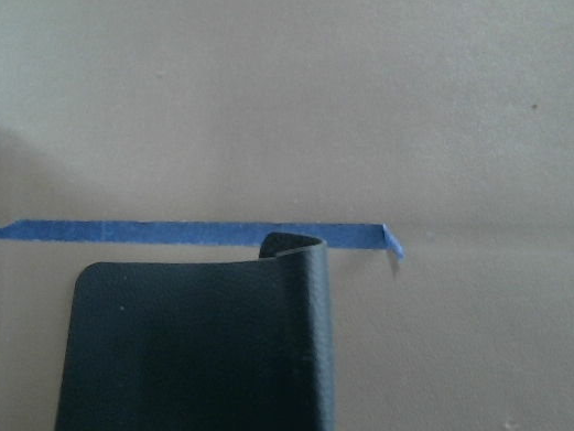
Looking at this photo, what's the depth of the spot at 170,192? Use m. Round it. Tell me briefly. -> Estimated at 0.22 m.
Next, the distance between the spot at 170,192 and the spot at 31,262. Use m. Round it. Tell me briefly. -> That's roughly 0.07 m.
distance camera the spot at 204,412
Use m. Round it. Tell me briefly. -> It's about 0.19 m away.
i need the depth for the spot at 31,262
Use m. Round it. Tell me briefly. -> 0.23 m or so.
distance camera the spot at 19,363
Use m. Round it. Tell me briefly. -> Roughly 0.22 m.
